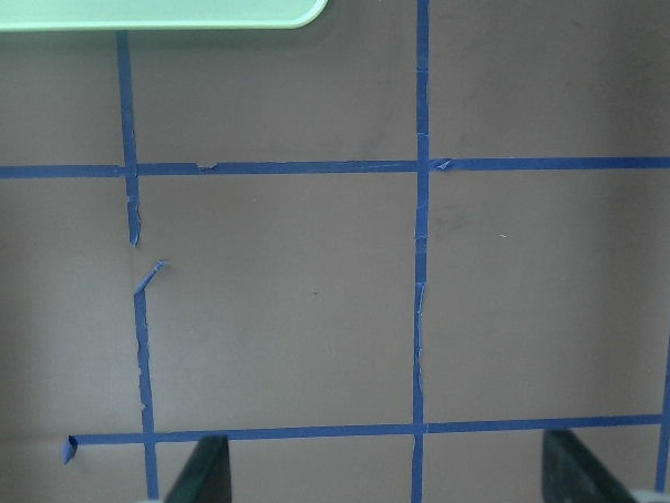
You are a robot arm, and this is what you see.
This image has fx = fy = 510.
With respect to the gripper, is the green tray @ 13,10 located on the left or on the right?
Left.
Along the approach direction, how far is the green tray @ 13,10 past the fingertips in inches?
Approximately 10.3 inches.
For the tool to point directly at the green tray @ 13,10, does it move up or down in the camera picture?
Up.
